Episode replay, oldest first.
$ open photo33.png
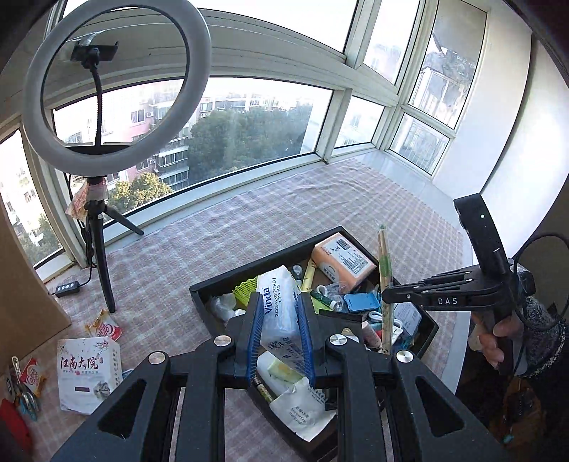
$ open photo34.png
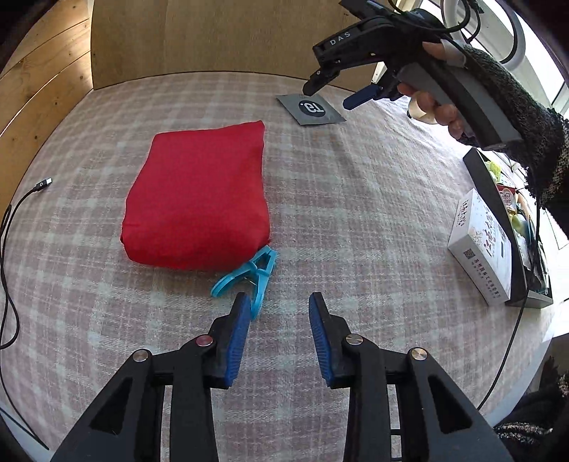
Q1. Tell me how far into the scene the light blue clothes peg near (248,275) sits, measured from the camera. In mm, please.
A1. 140 mm

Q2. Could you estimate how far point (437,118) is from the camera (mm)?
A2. 128 mm

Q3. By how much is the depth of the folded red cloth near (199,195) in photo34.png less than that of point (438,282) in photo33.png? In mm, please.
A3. 92 mm

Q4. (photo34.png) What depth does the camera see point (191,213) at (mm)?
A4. 116 mm

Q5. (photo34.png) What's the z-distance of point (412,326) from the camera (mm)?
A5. 152 mm

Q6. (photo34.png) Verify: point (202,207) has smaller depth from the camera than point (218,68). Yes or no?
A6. Yes

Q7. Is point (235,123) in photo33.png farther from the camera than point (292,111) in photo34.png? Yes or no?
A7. Yes

